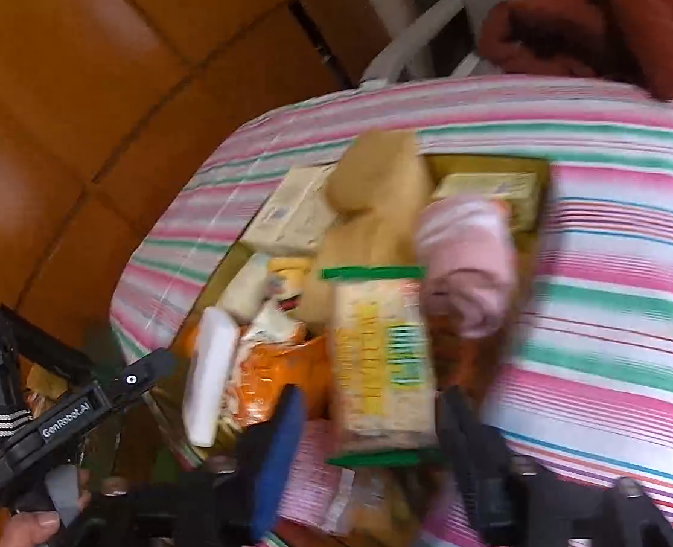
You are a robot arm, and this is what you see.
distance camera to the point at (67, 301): 69 cm
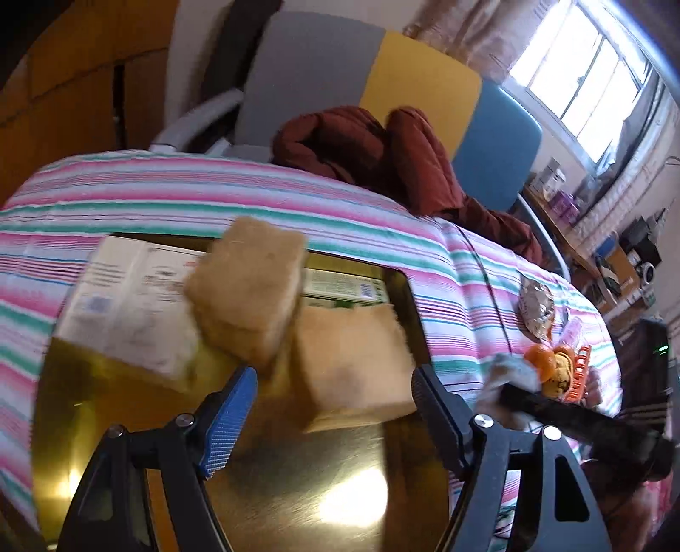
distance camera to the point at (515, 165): 74 cm
